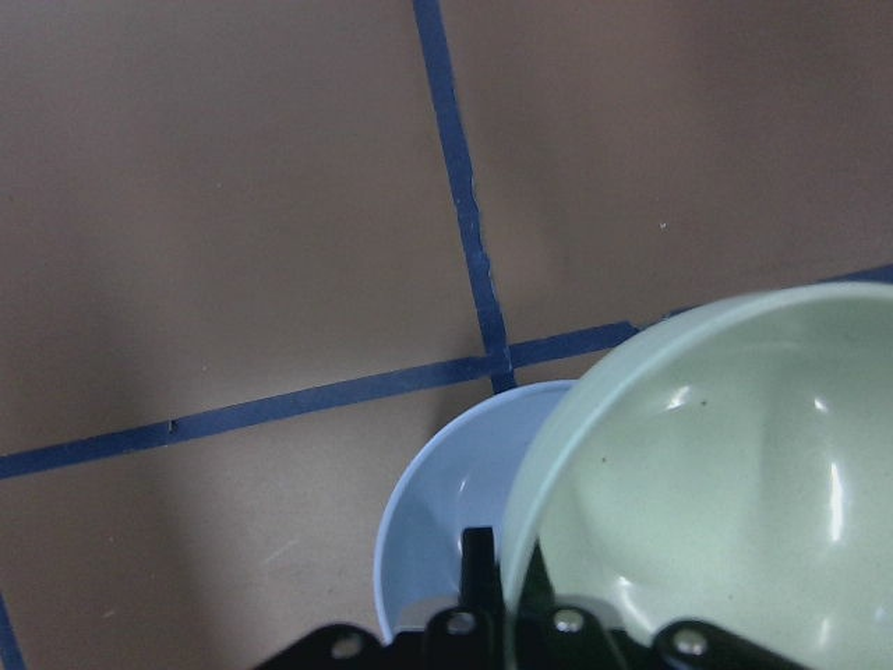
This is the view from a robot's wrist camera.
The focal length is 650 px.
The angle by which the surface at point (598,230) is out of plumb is 90 degrees.
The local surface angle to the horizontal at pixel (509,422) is 45 degrees.
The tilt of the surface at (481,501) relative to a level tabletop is 14 degrees.
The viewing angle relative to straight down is 7 degrees.
